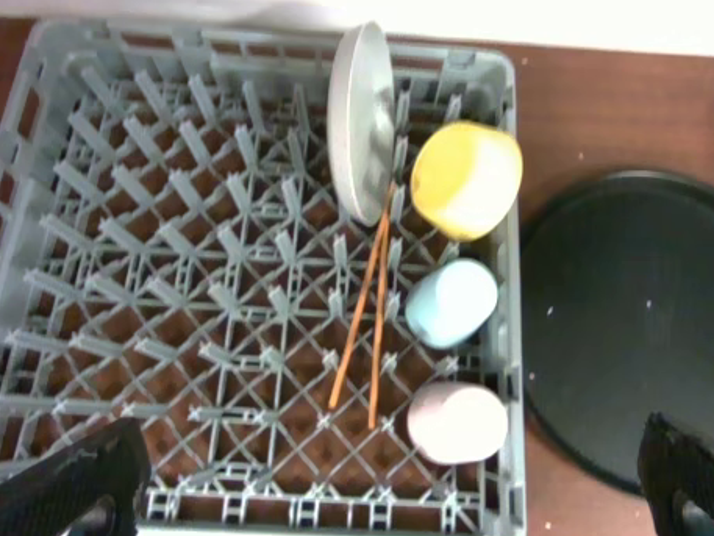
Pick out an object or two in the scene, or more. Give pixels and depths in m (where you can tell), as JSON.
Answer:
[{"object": "large grey pegged plastic rack", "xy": [102, 263], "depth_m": 0.544}, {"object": "pale grey-white round plate", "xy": [358, 114]}]

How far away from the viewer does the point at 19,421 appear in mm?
496

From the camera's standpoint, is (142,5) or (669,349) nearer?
(669,349)

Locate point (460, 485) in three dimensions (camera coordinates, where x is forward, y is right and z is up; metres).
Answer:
(0.472, 0.098, -0.205)

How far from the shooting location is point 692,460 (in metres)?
0.07

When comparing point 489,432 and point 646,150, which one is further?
point 646,150

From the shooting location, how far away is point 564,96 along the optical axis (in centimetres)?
61.9

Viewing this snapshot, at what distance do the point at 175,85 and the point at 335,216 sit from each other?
0.770 feet

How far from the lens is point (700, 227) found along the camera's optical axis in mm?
559

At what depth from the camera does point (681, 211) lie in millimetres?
566

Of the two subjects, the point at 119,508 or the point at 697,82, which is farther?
the point at 697,82

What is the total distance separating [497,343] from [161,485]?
331mm

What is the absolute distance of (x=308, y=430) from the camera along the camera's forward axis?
1.627 ft

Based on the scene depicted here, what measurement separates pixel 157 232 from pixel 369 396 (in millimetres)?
262

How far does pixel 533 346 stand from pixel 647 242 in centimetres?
18.7

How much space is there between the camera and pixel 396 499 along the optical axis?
46.8 cm

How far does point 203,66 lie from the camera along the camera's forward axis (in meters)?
0.56

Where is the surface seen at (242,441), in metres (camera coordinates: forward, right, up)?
(0.487, -0.106, -0.163)
